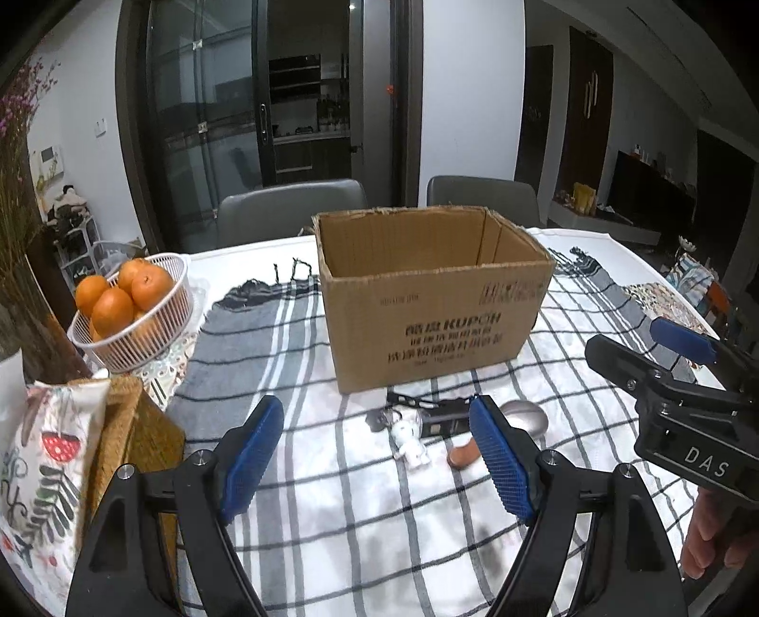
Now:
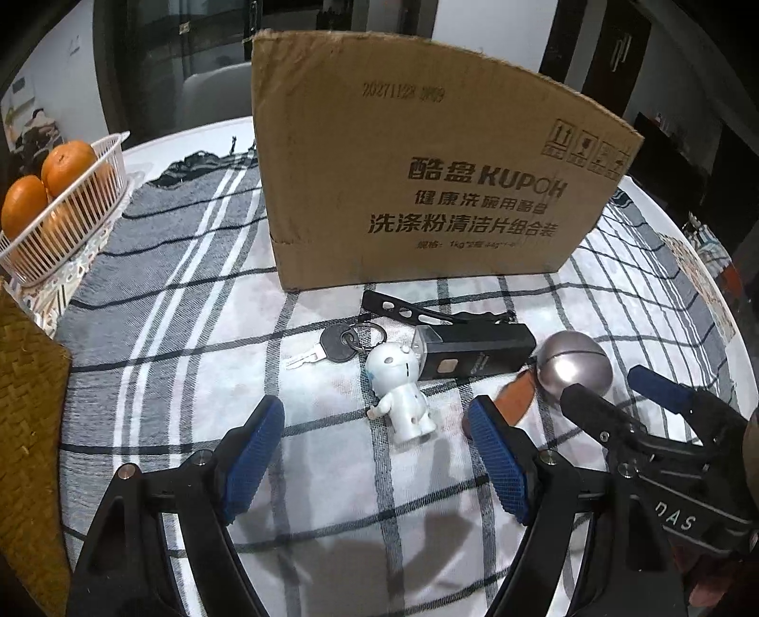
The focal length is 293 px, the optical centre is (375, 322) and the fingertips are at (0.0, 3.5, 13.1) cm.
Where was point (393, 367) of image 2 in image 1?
[405, 431]
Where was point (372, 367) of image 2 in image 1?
[394, 432]
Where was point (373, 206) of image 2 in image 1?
[389, 350]
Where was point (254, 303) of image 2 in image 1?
[323, 401]
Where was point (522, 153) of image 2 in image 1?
[467, 308]
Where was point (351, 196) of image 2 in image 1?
[378, 348]
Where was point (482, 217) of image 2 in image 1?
[450, 343]
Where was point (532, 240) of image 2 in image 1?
[487, 347]
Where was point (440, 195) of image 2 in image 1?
[423, 339]
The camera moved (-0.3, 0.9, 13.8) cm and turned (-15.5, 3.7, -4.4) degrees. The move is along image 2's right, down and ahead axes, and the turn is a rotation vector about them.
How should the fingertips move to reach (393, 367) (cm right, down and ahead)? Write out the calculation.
In image 1: (405, 431)
Lens distortion: too large to triangulate
Depth by eye ≈ 13.5 cm
Right of the camera = (x - centre x) · depth / focal length = (393 - 375) · 13.5 / 293 = 0.8 cm
Down from the camera = (y - centre y) · depth / focal length = (367 - 322) · 13.5 / 293 = 2.1 cm
From the fingertips = (right, down, depth) - fingertips = (0.8, 2.1, 13.5) - (0.0, 3.5, 13.1) = (0.8, -1.4, 0.4) cm
If I closed now, would that point be between the fingertips? maybe
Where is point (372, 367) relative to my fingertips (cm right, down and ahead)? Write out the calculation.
In image 1: (394, 432)
Lens distortion: too large to triangulate
Depth by eye ≈ 13.9 cm
Right of the camera = (x - centre x) · depth / focal length = (372 - 375) · 13.9 / 293 = -0.1 cm
Down from the camera = (y - centre y) · depth / focal length = (367 - 322) · 13.9 / 293 = 2.1 cm
From the fingertips = (right, down, depth) - fingertips = (-0.1, 2.1, 13.9) - (0.0, 3.5, 13.1) = (-0.1, -1.4, 0.8) cm
If I closed now, would that point be between the fingertips? maybe
